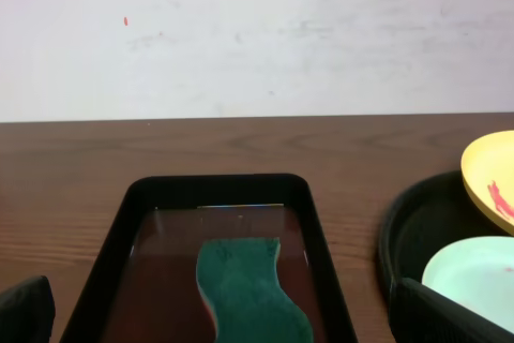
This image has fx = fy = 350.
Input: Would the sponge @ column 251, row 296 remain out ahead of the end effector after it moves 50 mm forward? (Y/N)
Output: Y
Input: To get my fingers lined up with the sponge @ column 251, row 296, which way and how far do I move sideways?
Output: Roughly 0.021 m to the right for the sponge @ column 251, row 296.
